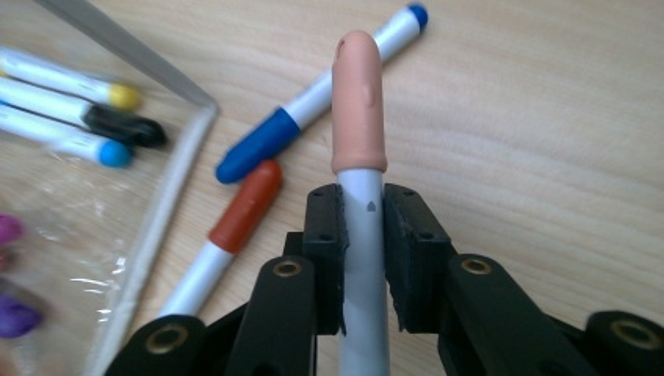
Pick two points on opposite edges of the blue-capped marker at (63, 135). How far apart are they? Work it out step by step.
Actual span ≈ 1.5 cm
Endpoints: (59, 151), (67, 126)
Span in pixels = sqrt((67 - 59)^2 + (151 - 126)^2) = 26 px
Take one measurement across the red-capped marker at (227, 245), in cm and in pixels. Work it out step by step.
Actual span ≈ 1.5 cm
Endpoints: (210, 234), (237, 252)
Span in pixels = sqrt((237 - 210)^2 + (252 - 234)^2) = 32 px
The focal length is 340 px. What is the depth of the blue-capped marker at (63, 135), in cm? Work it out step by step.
Depth = focal length * actual span / span in pixels = 340 * 1.5 / 26 = 19.6 cm
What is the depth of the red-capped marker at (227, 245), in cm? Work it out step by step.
Depth = focal length * actual span / span in pixels = 340 * 1.5 / 32 = 15.9 cm
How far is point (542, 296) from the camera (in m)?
0.145
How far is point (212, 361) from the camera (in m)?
0.060
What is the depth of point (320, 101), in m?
0.170
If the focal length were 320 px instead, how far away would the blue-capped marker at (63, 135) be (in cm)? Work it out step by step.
Depth = focal length * actual span / span in pixels = 320 * 1.5 / 26 = 18.5 cm
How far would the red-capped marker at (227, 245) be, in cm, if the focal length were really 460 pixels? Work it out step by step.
Depth = focal length * actual span / span in pixels = 460 * 1.5 / 32 = 21.6 cm
